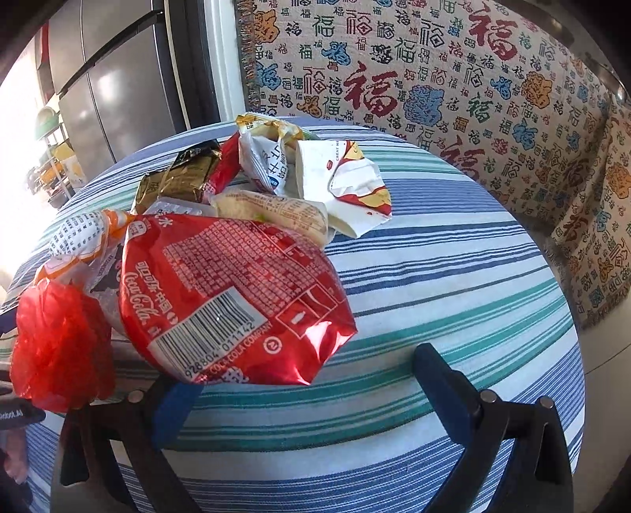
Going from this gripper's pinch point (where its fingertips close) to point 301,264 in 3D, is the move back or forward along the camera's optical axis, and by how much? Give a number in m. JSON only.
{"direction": "back", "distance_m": 0.035}

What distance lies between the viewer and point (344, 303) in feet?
0.298

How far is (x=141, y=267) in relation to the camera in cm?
7.4

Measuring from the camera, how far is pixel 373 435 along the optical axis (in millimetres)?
88

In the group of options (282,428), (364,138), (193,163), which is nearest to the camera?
(282,428)

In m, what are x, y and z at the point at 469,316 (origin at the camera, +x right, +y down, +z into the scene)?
(0.095, 0.027, 0.122)

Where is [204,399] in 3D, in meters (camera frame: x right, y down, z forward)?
(-0.051, 0.062, 0.097)

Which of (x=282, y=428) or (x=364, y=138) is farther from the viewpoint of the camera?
(x=364, y=138)

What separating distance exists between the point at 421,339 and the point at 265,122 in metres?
0.177

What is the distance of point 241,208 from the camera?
14.3 centimetres

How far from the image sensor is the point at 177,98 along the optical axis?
17.01 inches

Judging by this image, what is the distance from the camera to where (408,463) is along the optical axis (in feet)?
0.255

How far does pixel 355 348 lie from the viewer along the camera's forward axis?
11.4 cm

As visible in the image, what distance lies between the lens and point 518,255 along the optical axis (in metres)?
0.153

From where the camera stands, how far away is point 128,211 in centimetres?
18.6

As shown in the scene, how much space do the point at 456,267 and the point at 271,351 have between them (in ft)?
0.446

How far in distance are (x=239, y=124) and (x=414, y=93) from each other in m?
0.430

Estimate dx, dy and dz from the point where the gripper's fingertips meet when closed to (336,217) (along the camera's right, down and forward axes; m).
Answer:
(0.015, -0.071, 0.024)

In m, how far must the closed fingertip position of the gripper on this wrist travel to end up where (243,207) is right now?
0.089

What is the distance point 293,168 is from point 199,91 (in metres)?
0.487

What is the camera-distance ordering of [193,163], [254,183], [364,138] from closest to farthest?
[193,163]
[254,183]
[364,138]

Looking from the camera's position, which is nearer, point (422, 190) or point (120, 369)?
point (120, 369)

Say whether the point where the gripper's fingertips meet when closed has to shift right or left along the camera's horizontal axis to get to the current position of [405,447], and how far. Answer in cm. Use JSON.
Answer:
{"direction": "right", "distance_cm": 4.1}

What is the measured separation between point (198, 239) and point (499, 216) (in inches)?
10.07

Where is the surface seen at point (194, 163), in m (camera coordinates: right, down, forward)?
(-0.083, -0.077, 0.146)

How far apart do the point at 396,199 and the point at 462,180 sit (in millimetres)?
109

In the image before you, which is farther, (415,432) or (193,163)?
(193,163)
